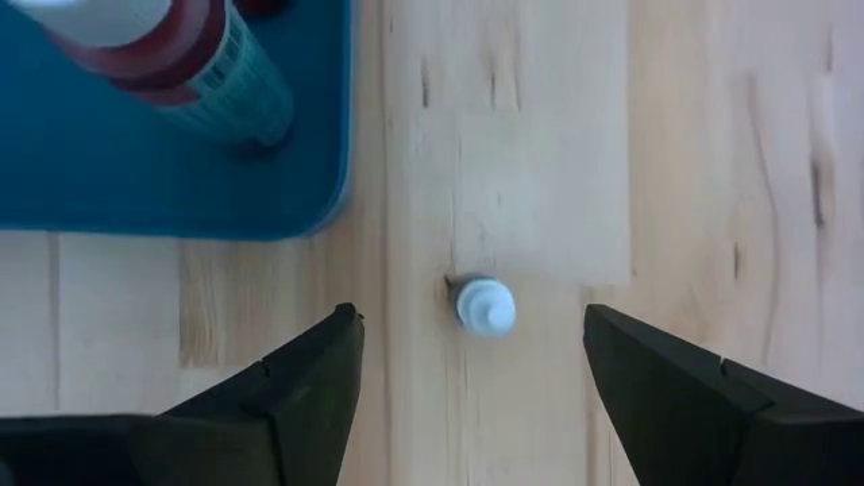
What distance along the pointing axis separates the jaws from the whitish cap seen at (482,304)? A rough figure will do. Tell me briefly.

0.02 meters along the approach axis.

